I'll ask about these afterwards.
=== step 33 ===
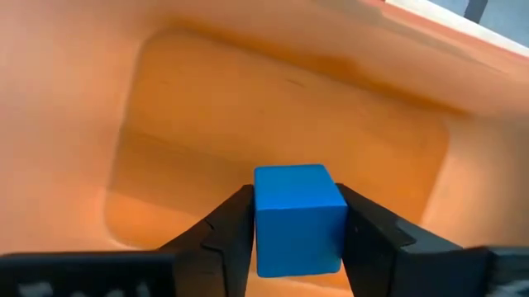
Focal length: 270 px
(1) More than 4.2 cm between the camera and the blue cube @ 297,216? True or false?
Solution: true
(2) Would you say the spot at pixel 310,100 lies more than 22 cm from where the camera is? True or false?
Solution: false
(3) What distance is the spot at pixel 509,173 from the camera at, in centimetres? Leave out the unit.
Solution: 14.4
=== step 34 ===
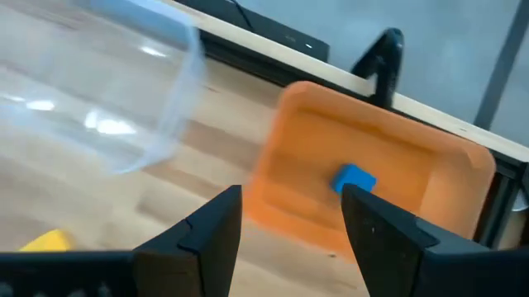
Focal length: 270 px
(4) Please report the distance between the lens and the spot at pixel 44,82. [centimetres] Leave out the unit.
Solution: 29.5
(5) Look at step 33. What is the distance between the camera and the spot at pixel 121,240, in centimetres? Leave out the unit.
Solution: 13.7
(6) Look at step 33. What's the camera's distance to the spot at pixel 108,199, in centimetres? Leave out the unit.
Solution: 13.3
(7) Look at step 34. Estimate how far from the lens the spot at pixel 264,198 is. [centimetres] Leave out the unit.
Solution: 28.8
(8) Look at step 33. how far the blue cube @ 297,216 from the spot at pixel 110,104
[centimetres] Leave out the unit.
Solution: 10.3
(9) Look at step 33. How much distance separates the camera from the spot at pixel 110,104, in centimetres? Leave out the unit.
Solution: 12.7
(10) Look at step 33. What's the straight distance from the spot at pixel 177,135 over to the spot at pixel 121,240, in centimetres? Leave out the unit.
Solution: 6.2
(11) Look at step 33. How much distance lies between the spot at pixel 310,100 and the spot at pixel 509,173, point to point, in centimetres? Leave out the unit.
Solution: 11.5
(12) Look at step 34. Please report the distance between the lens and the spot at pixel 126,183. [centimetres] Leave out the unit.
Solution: 28.8
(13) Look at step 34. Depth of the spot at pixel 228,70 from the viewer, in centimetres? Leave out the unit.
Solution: 29.6
